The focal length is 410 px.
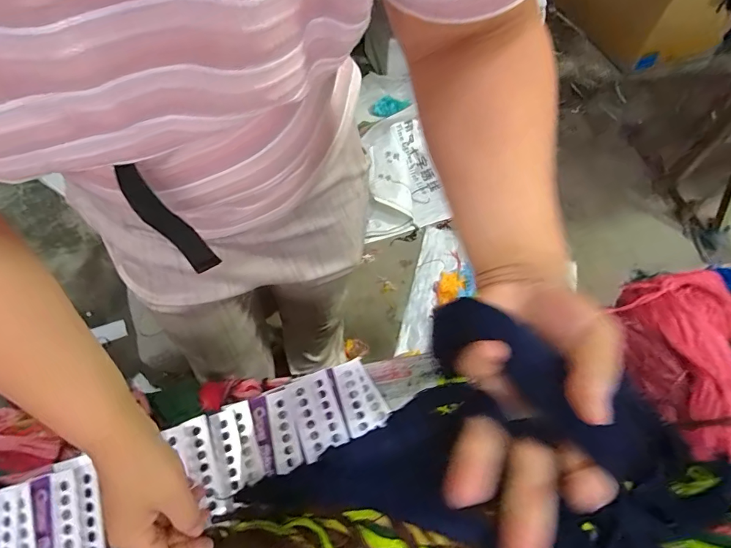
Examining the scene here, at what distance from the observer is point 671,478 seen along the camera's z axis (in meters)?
0.48

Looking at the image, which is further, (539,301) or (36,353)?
(36,353)

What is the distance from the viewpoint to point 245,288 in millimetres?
571

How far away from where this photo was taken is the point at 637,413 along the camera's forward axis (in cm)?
53.0

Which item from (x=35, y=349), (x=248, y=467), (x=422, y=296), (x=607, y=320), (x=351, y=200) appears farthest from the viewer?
(x=422, y=296)

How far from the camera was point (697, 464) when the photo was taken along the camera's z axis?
18.51 inches

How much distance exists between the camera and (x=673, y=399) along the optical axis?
516mm

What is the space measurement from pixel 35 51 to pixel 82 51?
0.058 feet

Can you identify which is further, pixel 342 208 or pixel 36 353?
pixel 342 208

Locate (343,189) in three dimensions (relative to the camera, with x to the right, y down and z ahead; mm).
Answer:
(-28, -105, 514)

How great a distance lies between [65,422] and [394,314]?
998 mm

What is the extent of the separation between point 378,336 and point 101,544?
0.87m

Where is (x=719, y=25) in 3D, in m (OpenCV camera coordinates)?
(1.254, -0.882, 1.478)

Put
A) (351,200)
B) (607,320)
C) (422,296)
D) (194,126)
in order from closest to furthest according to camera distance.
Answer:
(607,320), (194,126), (351,200), (422,296)

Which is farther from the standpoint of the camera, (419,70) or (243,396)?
(243,396)

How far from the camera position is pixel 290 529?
42.7 cm

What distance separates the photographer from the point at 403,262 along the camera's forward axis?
1.33 metres

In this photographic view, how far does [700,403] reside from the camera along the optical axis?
19.61 inches

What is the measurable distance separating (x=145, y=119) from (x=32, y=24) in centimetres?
7.0

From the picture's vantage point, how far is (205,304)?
1.882ft

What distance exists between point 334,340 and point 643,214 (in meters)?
1.22

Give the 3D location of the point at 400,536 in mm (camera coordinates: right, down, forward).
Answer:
(36, 270, 426)

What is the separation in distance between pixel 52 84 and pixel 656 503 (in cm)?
65.6
